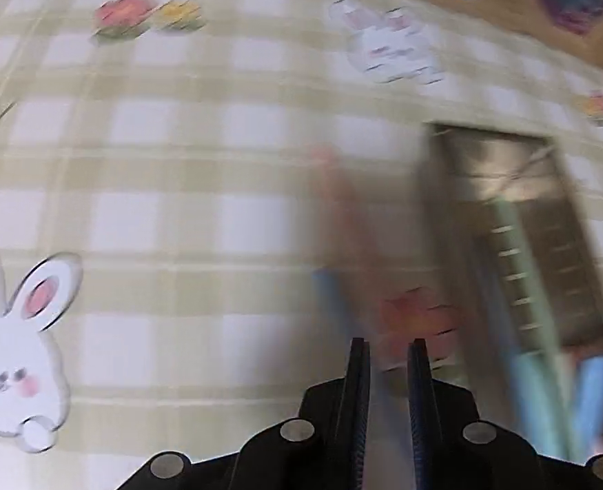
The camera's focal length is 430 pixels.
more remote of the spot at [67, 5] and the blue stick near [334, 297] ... the spot at [67, 5]
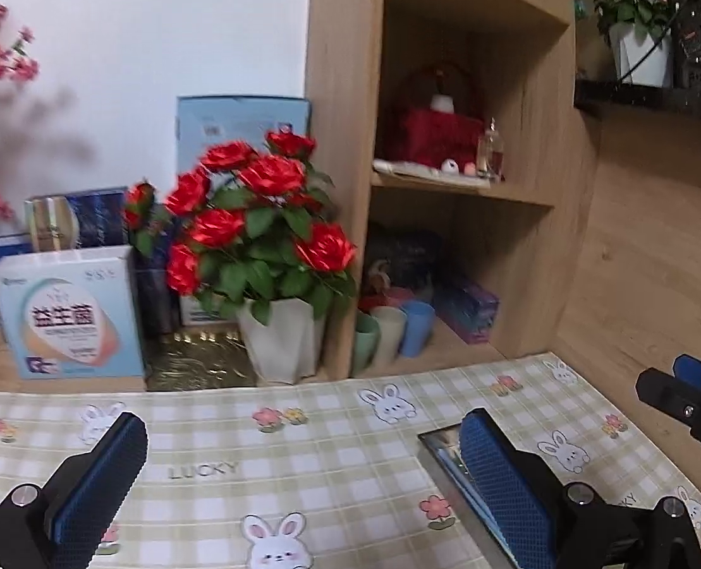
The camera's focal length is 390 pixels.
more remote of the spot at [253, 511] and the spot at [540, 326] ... the spot at [540, 326]
